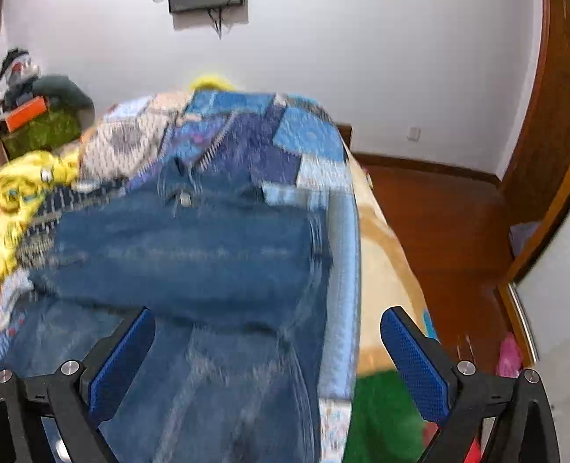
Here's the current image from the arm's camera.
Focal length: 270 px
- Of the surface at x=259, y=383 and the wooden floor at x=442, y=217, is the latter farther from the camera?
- Yes.
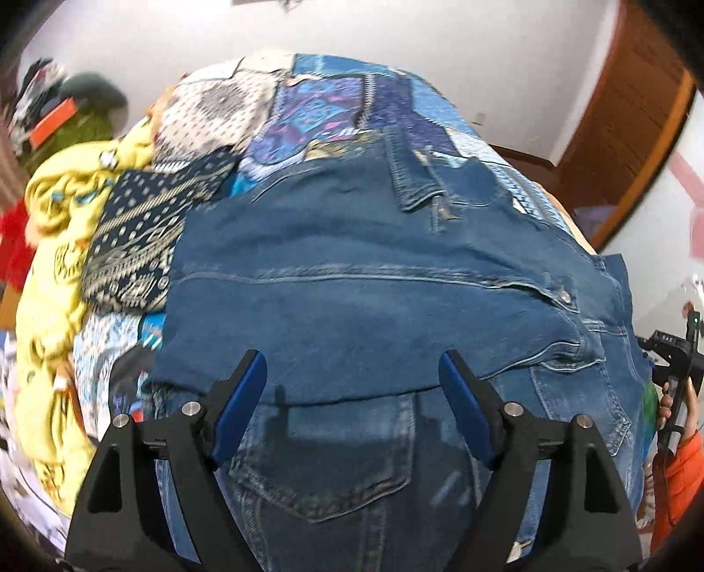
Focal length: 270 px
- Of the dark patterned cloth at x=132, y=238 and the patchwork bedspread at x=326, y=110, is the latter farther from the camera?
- Yes.
